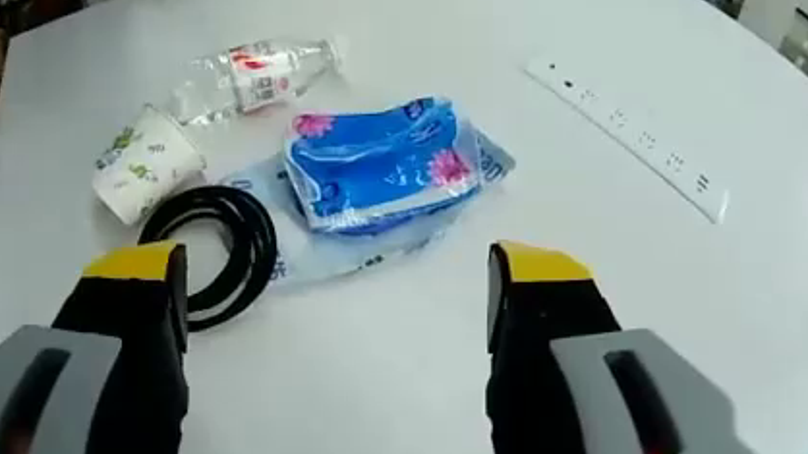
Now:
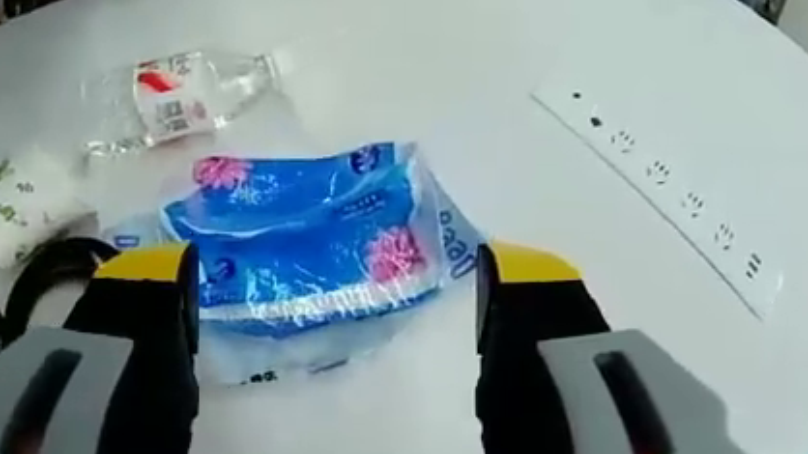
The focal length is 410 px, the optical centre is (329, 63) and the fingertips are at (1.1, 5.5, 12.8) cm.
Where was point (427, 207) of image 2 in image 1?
[467, 131]
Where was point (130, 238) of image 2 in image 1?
[244, 182]
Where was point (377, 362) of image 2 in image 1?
[446, 240]
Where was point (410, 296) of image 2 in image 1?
[462, 193]
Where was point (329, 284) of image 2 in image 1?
[408, 190]
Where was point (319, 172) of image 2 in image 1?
[383, 120]
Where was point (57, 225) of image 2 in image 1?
[179, 179]
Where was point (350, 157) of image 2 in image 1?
[403, 109]
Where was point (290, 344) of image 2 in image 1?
[385, 237]
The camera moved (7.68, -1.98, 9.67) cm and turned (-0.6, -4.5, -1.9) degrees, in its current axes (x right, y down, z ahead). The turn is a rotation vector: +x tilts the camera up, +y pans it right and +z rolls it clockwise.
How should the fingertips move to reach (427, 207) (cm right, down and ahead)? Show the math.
Match in image 1: (467, 131)
Lens distortion: small
With the camera's turn undone = (467, 131) rotated by (0.6, 4.5, 1.9) degrees = (501, 134)
Shift in x = 501 - 427 = 74 px
Pixels from centre = 501 - 329 = 172 px
Depth = (focal length * move right - pixels from centre * move ahead) / shift = (410 * 7.68 - 172 * 9.67) / 74 = (3148.8 - 1663.24) / 74 = 1485.56 / 74 = 20.1 cm
Right of the camera ~ 5.2 cm
Down from the camera ~ 7.6 cm
Offset = (right, down, depth) - fingertips = (5.2, 7.6, 20.1) - (1.1, 5.5, 12.8) = (4.1, 2.1, 7.3) cm
Between the fingers? no
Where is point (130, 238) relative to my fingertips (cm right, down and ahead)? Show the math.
Match in image 1: (244, 182)
Lens distortion: too large to triangulate
Estimated depth ~ 21.3 cm
Right of the camera ~ -12.2 cm
Down from the camera ~ 10.8 cm
Offset = (right, down, depth) - fingertips = (-12.2, 10.8, 21.3) - (1.1, 5.5, 12.8) = (-13.3, 5.3, 8.5) cm
Between the fingers? no
